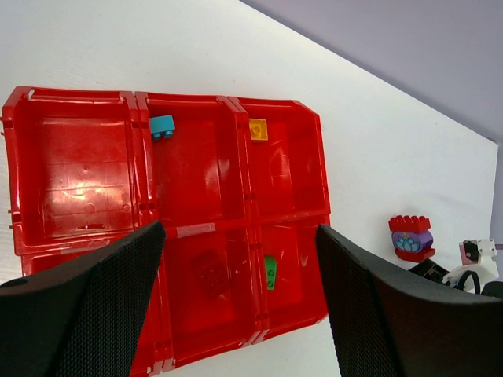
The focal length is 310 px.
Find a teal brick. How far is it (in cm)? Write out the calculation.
Location: (162, 126)
Endpoints: (160, 116), (164, 137)
Size in pixels = sqrt((164 - 160)^2 + (137 - 116)^2) = 21 px
True size: about 2.6 cm
Depth = focal length * true size / size in pixels = 310 * 2.6 / 21 = 38.4 cm
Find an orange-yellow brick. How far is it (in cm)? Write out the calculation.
Location: (258, 129)
Endpoints: (258, 118), (258, 140)
Size in pixels = 140 - 118 = 22 px
True size: about 3.2 cm
Depth = focal length * true size / size in pixels = 310 * 3.2 / 22 = 45.1 cm
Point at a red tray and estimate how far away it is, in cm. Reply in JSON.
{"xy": [79, 173], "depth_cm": 37.2}
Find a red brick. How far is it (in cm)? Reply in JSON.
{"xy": [211, 273], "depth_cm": 43.2}
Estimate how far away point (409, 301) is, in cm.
6.4
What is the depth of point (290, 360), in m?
0.485
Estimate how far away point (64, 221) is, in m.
0.363
